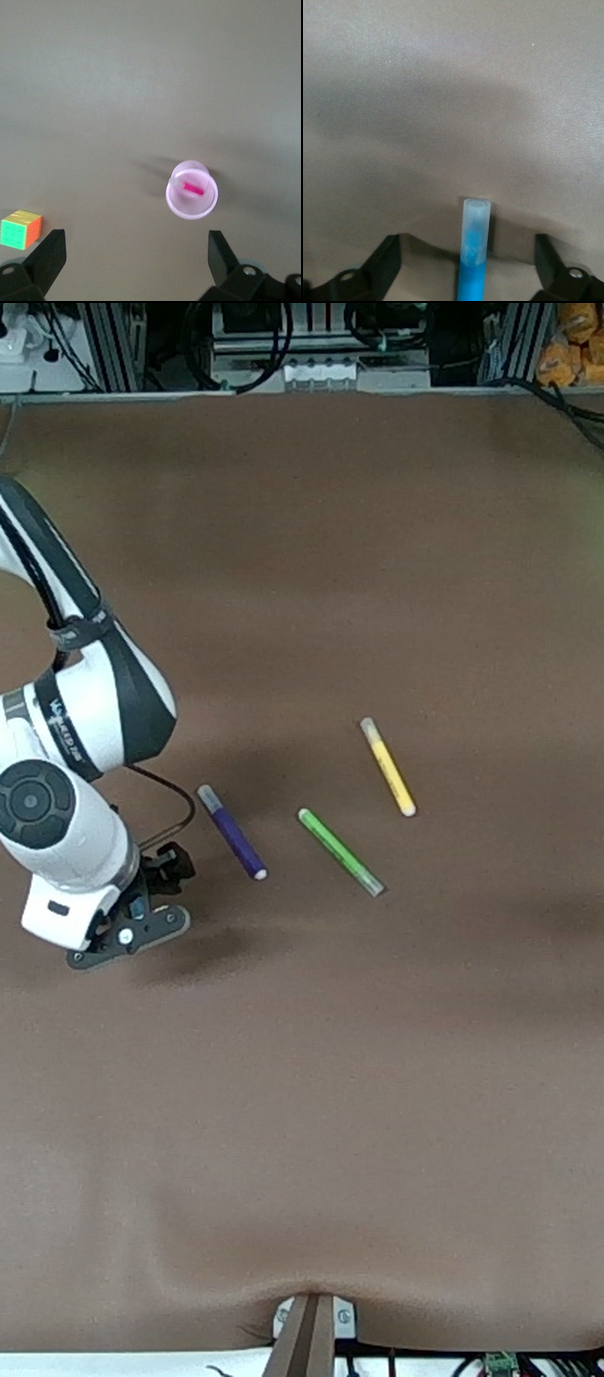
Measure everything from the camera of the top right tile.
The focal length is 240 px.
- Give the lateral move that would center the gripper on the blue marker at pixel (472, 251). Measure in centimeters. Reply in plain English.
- Close to 0.5 cm to the right.
